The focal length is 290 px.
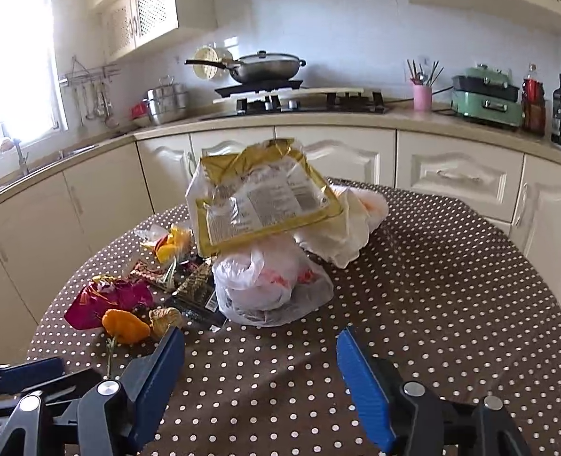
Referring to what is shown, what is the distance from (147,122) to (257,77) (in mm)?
994

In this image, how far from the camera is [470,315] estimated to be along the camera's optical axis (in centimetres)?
19.7

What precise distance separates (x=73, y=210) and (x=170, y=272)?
115.4 centimetres

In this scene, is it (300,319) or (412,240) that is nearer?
(300,319)

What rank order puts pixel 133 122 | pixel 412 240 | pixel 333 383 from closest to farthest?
pixel 333 383
pixel 412 240
pixel 133 122

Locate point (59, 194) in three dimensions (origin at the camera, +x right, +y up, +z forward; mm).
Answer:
(-958, 175, 997)

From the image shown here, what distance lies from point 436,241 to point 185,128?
111.2cm

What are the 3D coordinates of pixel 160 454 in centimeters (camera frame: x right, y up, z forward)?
(-6.8, -13.0, 11.9)

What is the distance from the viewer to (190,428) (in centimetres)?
13.7

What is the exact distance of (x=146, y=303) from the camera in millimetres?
245

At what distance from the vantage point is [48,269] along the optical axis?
38.18 inches

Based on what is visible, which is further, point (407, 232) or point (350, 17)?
point (350, 17)

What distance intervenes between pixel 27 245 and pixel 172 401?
122.1cm

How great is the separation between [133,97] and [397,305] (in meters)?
2.206

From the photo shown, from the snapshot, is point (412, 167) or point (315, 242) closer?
point (315, 242)

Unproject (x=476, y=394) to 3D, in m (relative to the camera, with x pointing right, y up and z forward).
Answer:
(0.132, -0.103, 0.134)

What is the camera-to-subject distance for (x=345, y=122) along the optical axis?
84.2cm

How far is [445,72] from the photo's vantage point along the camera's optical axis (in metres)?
1.013

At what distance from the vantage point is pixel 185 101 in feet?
5.298

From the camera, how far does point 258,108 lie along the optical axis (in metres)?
1.201

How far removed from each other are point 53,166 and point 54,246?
0.357 metres

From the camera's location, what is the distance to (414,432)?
0.173 feet

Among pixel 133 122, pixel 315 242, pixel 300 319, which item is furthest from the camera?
pixel 133 122
